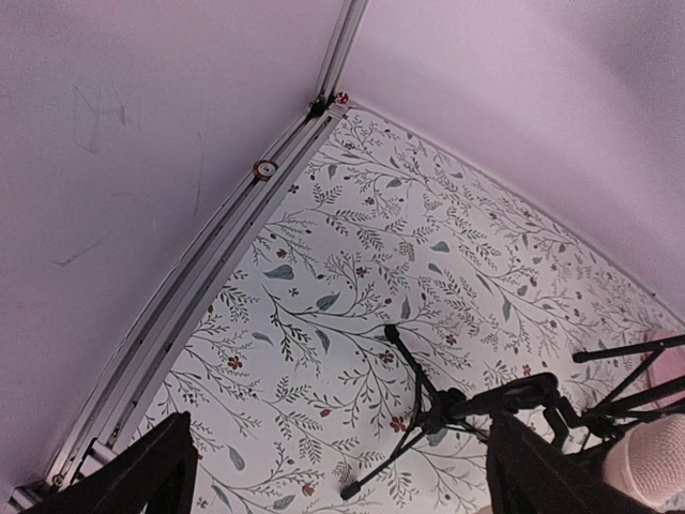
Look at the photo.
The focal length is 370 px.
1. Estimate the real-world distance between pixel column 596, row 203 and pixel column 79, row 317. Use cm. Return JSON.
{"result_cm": 80.1}
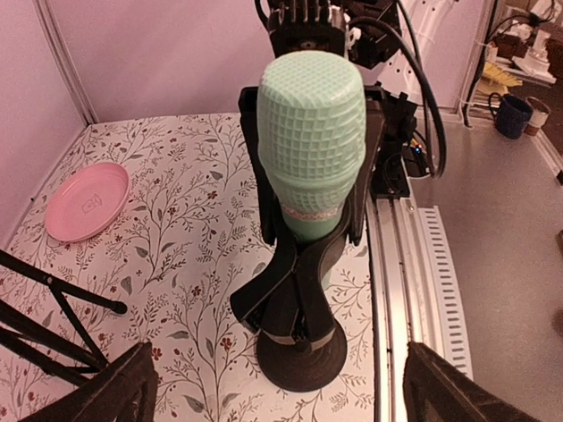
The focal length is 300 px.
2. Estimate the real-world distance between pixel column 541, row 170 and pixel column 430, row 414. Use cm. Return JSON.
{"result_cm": 73.9}
